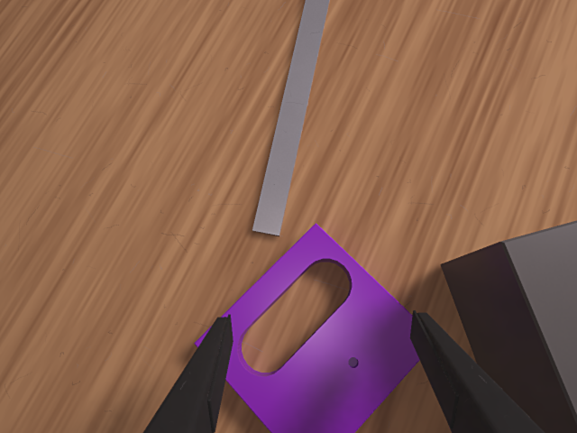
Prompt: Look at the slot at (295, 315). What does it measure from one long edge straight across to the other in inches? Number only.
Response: 0.9

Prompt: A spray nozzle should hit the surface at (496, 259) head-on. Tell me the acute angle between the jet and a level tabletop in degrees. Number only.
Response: 0

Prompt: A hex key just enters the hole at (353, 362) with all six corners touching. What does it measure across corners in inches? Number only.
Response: 0.2

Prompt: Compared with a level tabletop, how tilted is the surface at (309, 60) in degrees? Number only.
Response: 0

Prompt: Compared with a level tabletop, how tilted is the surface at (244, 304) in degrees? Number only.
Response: 0

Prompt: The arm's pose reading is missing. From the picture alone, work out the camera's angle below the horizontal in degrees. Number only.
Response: 75

